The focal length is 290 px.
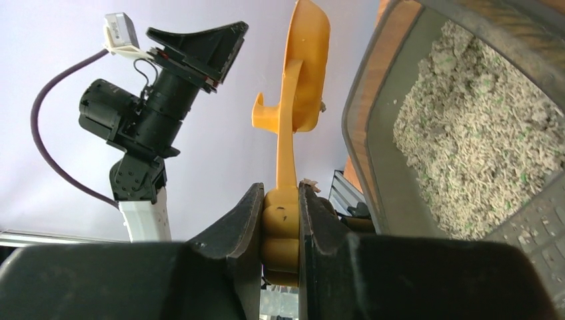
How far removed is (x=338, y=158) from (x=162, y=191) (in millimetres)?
494

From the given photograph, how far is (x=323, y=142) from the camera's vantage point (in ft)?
2.55

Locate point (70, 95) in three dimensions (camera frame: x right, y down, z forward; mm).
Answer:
(-494, -150, 668)

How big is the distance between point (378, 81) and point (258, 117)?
29.6 cm

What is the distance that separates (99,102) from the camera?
363 millimetres

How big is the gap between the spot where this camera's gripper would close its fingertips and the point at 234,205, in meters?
0.67

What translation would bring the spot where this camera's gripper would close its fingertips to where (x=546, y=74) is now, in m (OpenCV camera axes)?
(0.159, -0.067, 0.019)

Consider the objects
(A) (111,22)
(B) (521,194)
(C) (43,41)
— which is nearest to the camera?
(B) (521,194)

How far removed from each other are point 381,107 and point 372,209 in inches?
7.10

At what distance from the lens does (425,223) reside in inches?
14.17

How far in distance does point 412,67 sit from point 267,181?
0.48 meters

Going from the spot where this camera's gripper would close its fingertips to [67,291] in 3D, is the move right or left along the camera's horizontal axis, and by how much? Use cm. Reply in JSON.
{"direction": "left", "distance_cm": 2.3}

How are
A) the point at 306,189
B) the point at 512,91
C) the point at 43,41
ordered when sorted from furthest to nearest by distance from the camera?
the point at 43,41, the point at 512,91, the point at 306,189

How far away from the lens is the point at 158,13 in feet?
2.19

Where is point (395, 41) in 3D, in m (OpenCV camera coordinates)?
(0.155, -0.157, 0.380)

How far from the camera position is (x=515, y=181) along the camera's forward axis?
0.26 metres

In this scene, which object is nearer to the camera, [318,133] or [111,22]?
[111,22]

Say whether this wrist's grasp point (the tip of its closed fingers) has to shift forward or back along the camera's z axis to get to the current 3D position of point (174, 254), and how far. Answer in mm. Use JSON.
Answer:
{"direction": "back", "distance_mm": 109}

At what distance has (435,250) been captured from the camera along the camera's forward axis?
1.32 inches

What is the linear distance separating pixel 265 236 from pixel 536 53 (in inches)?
7.98

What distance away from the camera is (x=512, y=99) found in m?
0.28

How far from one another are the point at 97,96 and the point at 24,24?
0.47m

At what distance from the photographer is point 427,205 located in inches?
14.87

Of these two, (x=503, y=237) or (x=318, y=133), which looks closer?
(x=503, y=237)

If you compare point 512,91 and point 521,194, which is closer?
point 521,194

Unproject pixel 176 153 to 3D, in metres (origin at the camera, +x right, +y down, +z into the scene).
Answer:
(-0.150, -0.008, 0.415)

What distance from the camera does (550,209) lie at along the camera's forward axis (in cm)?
17.0
